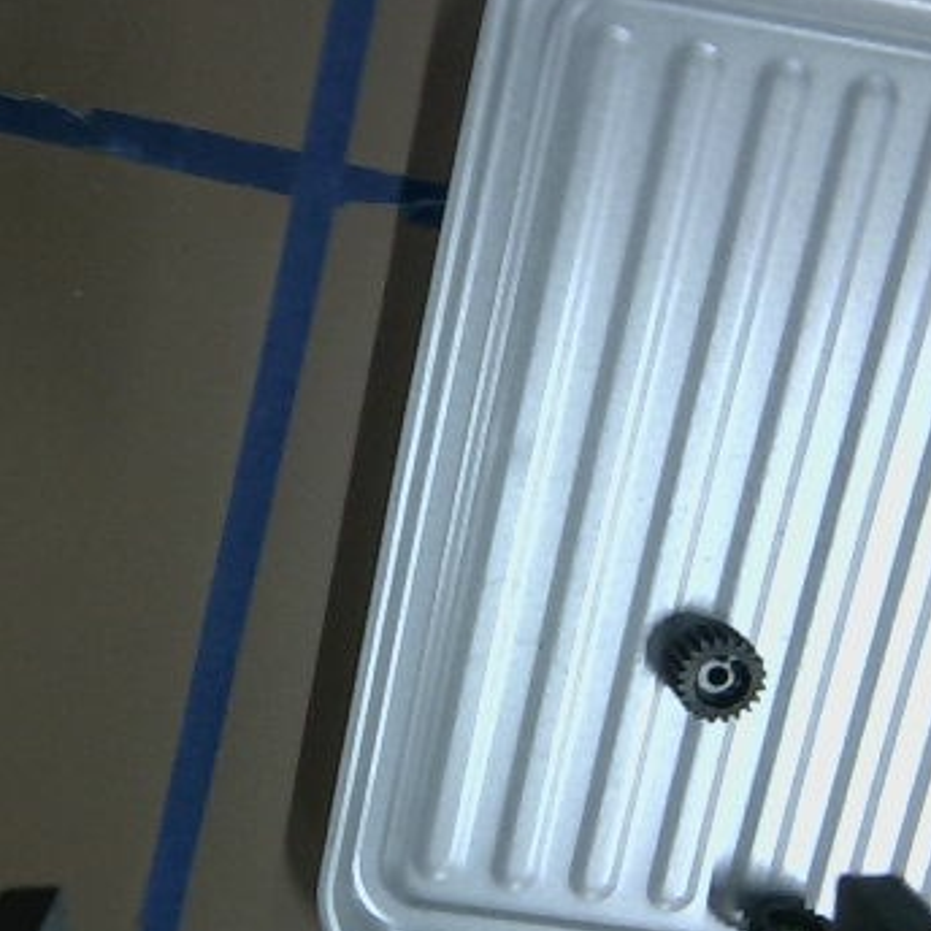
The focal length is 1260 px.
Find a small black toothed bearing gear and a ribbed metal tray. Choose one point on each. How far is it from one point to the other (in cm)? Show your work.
Small black toothed bearing gear: pixel (713, 669), depth ≈ 30.3 cm
Ribbed metal tray: pixel (815, 347), depth ≈ 29.1 cm
Offset in the image plane ≈ 7.9 cm
Depth offset = 30.3 - 29.1 = 1.2 cm
Total distance = √(offset in the image plane² + depth offset²) = √(7.9² + 1.2²) = 8.0 cm
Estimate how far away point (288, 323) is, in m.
0.287
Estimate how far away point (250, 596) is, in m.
0.300
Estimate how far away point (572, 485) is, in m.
0.296
